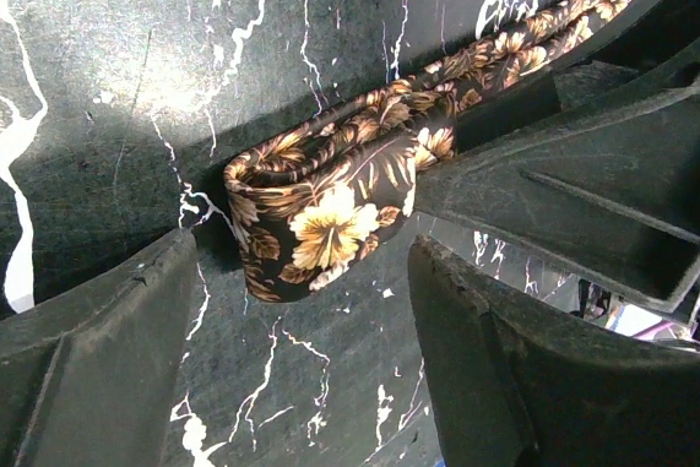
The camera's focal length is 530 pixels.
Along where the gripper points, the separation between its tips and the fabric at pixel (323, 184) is 0.7 cm.
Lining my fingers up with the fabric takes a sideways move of 0.6 cm right.
